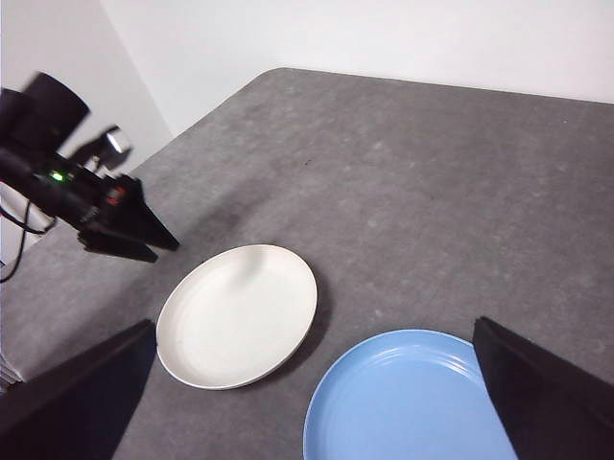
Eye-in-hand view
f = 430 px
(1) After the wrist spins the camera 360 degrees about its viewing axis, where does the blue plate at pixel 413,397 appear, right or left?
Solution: right
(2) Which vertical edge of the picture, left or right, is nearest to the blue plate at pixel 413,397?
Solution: right
